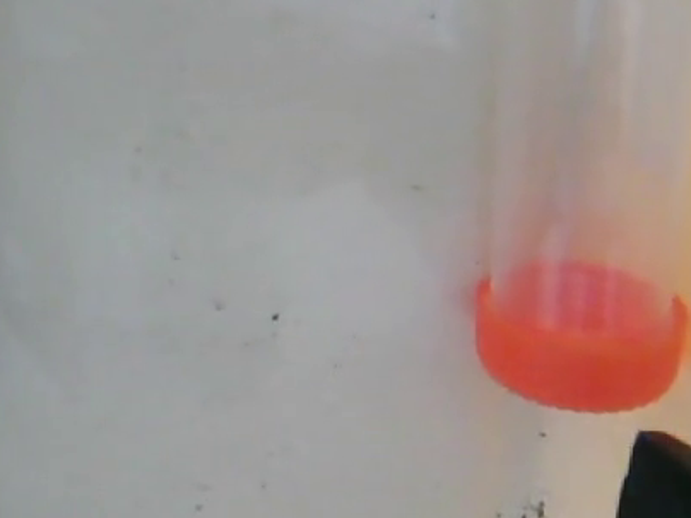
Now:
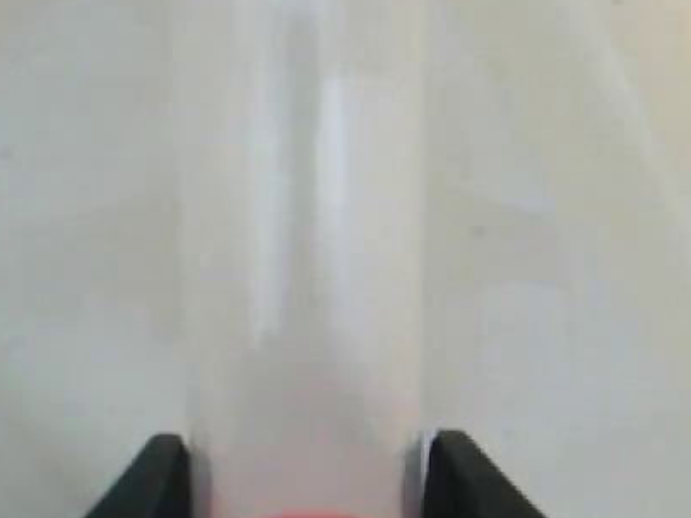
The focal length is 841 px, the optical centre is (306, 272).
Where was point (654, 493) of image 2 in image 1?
[561, 417]
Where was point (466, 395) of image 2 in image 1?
[445, 287]
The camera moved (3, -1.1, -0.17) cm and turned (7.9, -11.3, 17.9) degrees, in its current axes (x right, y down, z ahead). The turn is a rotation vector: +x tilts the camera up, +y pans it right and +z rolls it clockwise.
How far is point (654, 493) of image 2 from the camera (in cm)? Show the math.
Same point in image 1: (561, 417)
Lens distortion: small
Corrected for the turn = (561, 417) rotated by (-7.9, 11.3, -17.9) degrees = (822, 432)
Parallax in x = 822 − 654 = 168 px
Pixels from centre = 822 − 306 = 516 px
Depth = (focal length × move right − pixels from centre × move ahead) ÷ parallax = (841 × 3 − 516 × (-0.17)) ÷ 168 = (2523 − (-87.72)) ÷ 168 = 2610.72 ÷ 168 = 15.5 cm
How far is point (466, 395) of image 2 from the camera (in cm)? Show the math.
Same point in image 1: (445, 287)
Lens distortion: small
Corrected for the turn = (445, 287) rotated by (-7.9, 11.3, -17.9) degrees = (639, 333)
Parallax in x = 639 − 466 = 173 px
Pixels from centre = 639 − 306 = 333 px
Depth = (focal length × move right − pixels from centre × move ahead) ÷ parallax = (841 × 3 − 333 × (-0.17)) ÷ 173 = (2523 − (-56.61)) ÷ 173 = 2579.61 ÷ 173 = 14.9 cm
